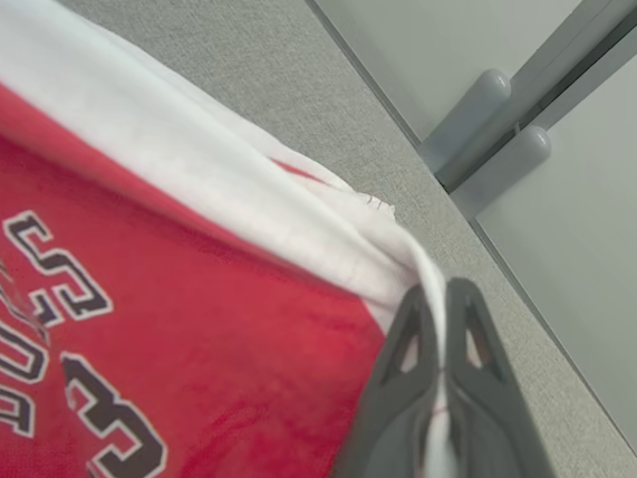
> Point [447, 241] closer than point [414, 53]? (yes/no)
yes
> is point [618, 327] more distant from the lens than point [297, 13]
(yes/no)
yes
> Please report the distance between the lens and point [527, 183].
57.9 cm
> Where along the depth axis is point [451, 30], counting from the camera?
57.6 cm
